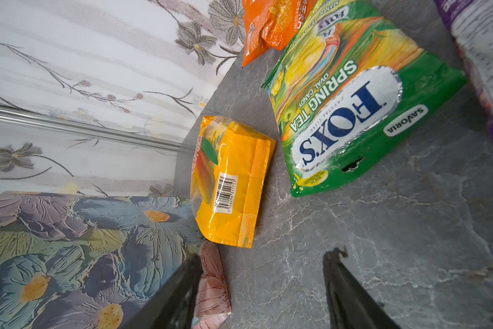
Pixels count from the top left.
After swapping the yellow mango packet @ (234,152) with the green Spring Tea snack packet @ (354,85), is the yellow mango packet @ (234,152) on the left or right side of the green Spring Tea snack packet @ (354,85), as seen by the camera?
[A] right
[B] left

A

If the gripper always grabs whichever remaining object is closest to the camera, would it grab the green Spring Tea snack packet @ (354,85) later than the yellow mango packet @ (234,152)?
[A] yes
[B] no

B

Towing the orange packet @ (274,18) and the green Spring Tea snack packet @ (354,85) away from the lens together, is the green Spring Tea snack packet @ (354,85) the trailing one?
[A] yes
[B] no

A

To crop away whatever lies beyond the orange packet @ (274,18), on the side opposite the green Spring Tea snack packet @ (354,85), which edge of the image would you trim, right or left?
[A] left
[B] right

A

A scan reads the image's pixels row by row starting from the top. Which does it reach first, the green Spring Tea snack packet @ (354,85) or the orange packet @ (274,18)?
[A] the green Spring Tea snack packet
[B] the orange packet

B

